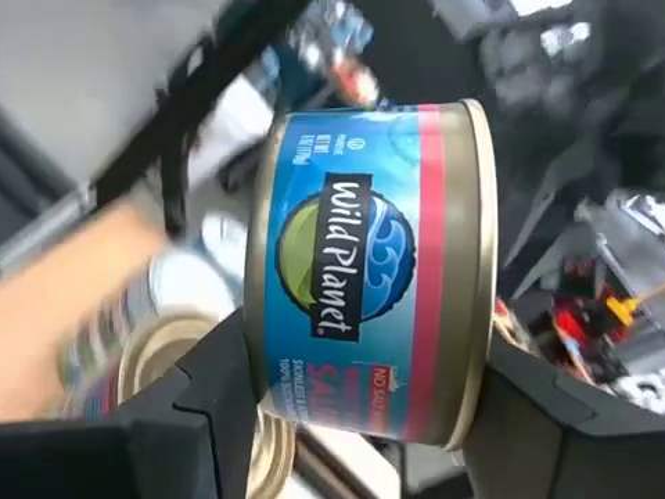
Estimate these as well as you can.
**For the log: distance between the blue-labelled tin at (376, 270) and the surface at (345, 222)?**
The distance separating the blue-labelled tin at (376, 270) and the surface at (345, 222) is roughly 1 cm.

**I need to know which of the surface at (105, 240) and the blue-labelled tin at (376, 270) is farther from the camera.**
Given the surface at (105, 240) and the blue-labelled tin at (376, 270), the farther one from the lens is the surface at (105, 240).

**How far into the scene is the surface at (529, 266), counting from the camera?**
In camera coordinates, the surface at (529, 266) has a depth of 24 cm.

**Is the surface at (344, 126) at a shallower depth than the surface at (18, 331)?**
Yes.

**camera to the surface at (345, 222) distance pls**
The camera sees the surface at (345, 222) at a depth of 8 cm.

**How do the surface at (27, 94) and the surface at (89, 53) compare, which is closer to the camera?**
For the surface at (27, 94) versus the surface at (89, 53), closer to the camera is the surface at (27, 94).

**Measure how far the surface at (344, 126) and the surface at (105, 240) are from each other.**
The distance of the surface at (344, 126) from the surface at (105, 240) is about 44 cm.

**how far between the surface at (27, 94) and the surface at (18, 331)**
The vector from the surface at (27, 94) to the surface at (18, 331) has a length of 202 cm.

